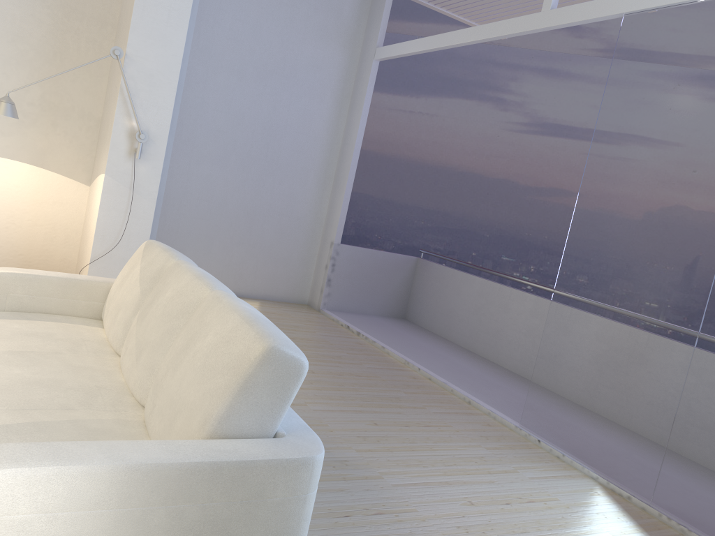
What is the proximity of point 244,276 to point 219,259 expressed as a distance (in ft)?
1.09

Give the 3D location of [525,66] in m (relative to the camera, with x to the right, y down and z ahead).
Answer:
(2.50, -3.00, 9.21)

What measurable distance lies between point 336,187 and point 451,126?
3.53 meters

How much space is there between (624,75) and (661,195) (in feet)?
2.77

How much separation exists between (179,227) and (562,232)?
18.3 ft

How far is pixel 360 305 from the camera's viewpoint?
7.00 m

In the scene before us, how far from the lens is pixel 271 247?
22.0 ft

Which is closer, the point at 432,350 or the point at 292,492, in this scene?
the point at 292,492

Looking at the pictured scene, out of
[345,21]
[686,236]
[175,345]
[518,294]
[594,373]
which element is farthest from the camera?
[345,21]

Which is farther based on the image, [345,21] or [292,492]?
[345,21]

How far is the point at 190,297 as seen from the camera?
7.50 feet

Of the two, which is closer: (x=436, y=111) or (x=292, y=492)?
(x=292, y=492)

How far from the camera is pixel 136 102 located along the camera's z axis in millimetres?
4024

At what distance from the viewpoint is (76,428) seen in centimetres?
193

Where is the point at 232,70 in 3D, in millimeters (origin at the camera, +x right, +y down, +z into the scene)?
(-1242, -1962, 6137)

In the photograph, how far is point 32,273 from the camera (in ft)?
10.1

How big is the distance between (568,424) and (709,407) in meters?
0.88

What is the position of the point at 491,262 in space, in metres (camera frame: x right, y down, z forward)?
(2.05, -0.09, 9.45)

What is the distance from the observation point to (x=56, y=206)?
4.56 metres

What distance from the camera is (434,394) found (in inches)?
180

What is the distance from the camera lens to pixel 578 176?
8.99 meters

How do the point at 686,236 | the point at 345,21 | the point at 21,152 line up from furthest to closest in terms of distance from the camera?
the point at 345,21, the point at 21,152, the point at 686,236

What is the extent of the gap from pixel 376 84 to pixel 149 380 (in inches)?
337
